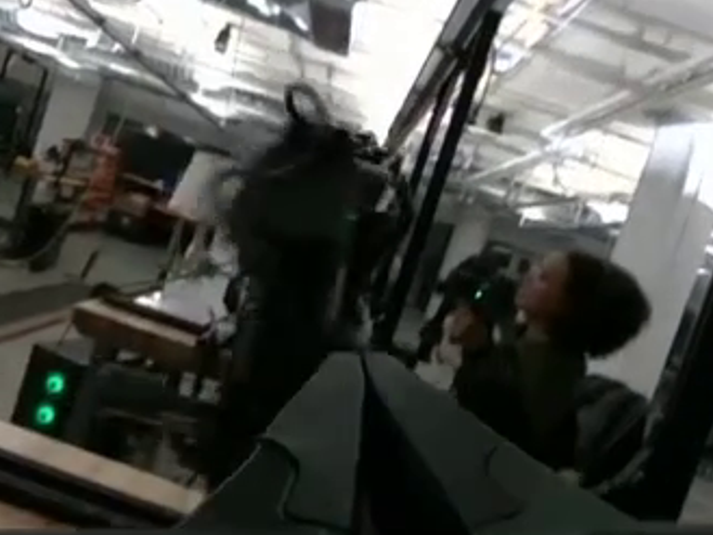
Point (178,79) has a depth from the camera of 541 cm.
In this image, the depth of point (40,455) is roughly 80 cm.
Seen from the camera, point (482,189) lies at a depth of 539 cm.
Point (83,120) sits 542 cm from the camera.
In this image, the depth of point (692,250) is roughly 443 cm.
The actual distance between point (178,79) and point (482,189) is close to 250 cm.
